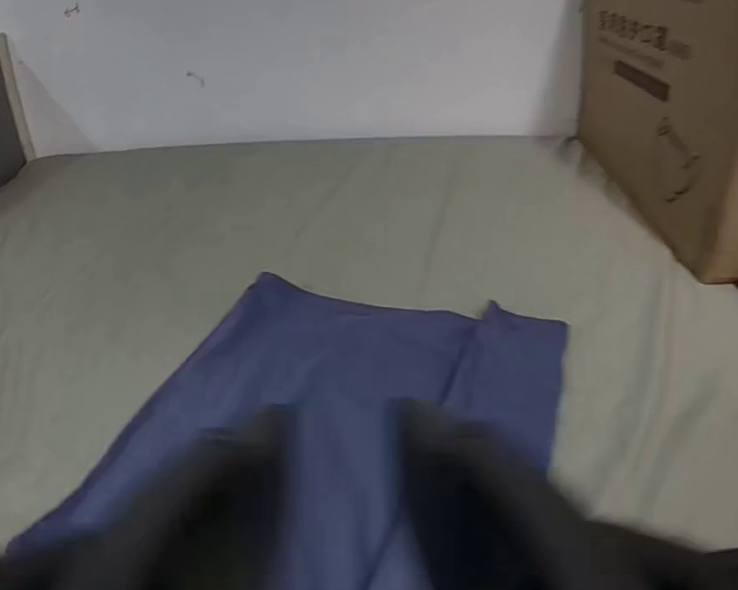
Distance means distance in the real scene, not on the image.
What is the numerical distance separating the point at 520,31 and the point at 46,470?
1128 millimetres

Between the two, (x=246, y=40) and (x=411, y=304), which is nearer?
(x=411, y=304)

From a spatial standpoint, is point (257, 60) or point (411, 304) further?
point (257, 60)

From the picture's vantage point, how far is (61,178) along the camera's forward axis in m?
0.988

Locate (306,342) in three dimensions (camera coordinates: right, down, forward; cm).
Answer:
(-6.8, 5.3, 52.3)

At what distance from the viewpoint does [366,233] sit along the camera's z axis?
0.718m

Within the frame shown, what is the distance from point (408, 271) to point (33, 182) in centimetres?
98.6

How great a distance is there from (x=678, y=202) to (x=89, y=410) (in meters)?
0.818

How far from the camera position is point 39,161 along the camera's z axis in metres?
1.130

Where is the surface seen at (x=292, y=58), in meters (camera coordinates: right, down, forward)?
(-0.173, -0.533, 0.983)

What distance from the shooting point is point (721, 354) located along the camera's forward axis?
460 millimetres

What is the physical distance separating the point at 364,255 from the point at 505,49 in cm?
63.9

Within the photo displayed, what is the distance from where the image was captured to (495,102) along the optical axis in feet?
3.344

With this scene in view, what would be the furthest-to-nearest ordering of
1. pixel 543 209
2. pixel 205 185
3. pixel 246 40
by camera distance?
1. pixel 246 40
2. pixel 205 185
3. pixel 543 209

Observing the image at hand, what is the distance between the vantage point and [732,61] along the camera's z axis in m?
0.432

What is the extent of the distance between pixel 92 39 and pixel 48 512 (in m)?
1.124

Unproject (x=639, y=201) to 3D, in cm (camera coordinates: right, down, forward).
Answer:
(47.9, -14.6, 75.2)

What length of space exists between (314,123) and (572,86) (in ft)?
2.051

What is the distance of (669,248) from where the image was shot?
2.133 feet

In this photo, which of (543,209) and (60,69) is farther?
(60,69)

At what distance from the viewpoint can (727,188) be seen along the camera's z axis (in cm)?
49.6

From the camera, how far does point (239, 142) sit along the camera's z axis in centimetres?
111.4

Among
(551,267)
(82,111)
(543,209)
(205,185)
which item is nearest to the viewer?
(551,267)
